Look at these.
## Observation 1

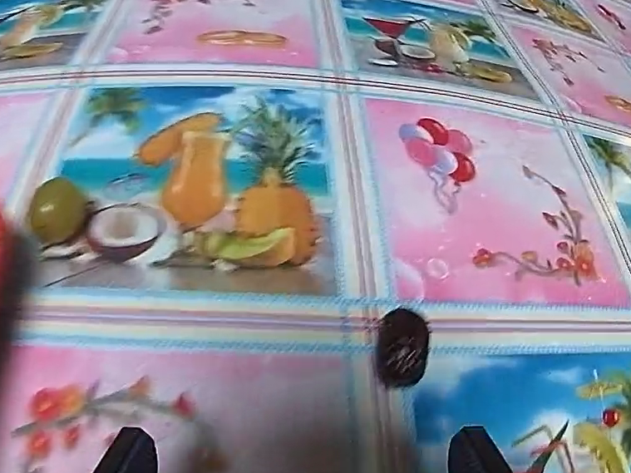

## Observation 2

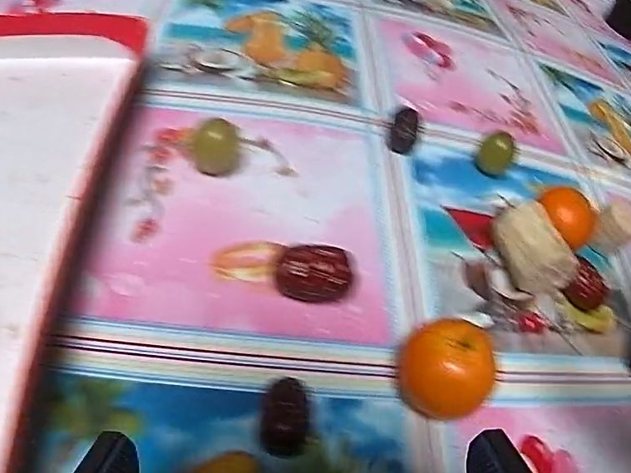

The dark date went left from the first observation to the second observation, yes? yes
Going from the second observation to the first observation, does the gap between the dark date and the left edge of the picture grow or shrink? grow
